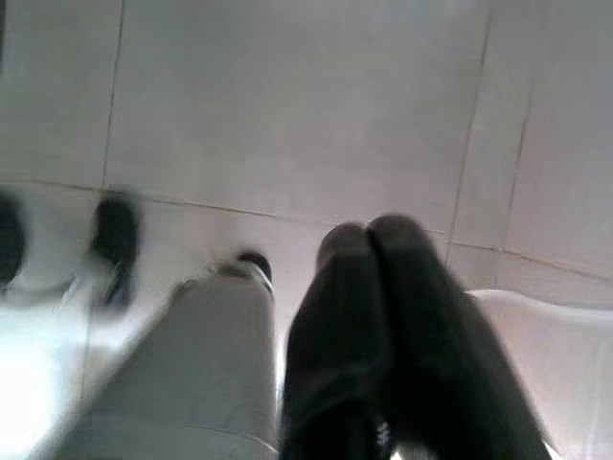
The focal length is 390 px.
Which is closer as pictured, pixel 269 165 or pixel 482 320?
pixel 482 320

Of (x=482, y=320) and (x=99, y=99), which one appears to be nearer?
(x=482, y=320)

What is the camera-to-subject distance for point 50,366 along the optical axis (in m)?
0.615

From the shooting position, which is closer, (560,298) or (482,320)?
(482,320)

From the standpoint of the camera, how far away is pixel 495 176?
627mm

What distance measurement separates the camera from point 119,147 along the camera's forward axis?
59.0 cm

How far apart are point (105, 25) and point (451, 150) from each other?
0.566m

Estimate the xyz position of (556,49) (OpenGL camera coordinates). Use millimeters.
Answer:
(370, 262, -572)

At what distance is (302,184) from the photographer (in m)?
0.610

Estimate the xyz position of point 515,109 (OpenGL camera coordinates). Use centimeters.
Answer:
(33.3, 18.5, -61.4)

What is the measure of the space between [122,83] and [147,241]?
0.795 ft

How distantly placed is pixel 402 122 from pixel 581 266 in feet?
1.045

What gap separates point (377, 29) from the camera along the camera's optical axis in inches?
23.35

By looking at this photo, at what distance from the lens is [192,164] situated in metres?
0.599

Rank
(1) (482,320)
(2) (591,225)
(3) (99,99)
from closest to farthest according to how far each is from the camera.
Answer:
1. (1) (482,320)
2. (2) (591,225)
3. (3) (99,99)

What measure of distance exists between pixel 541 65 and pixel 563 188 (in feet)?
0.688

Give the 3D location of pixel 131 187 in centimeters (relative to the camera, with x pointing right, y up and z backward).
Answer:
(-27.3, 5.9, -59.6)

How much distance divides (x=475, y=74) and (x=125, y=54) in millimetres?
541

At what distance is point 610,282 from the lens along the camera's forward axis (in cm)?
43.4

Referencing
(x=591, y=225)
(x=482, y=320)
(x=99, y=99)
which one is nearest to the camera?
(x=482, y=320)

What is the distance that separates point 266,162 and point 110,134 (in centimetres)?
24.2

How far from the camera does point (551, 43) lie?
58.2 centimetres

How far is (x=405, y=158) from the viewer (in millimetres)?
622
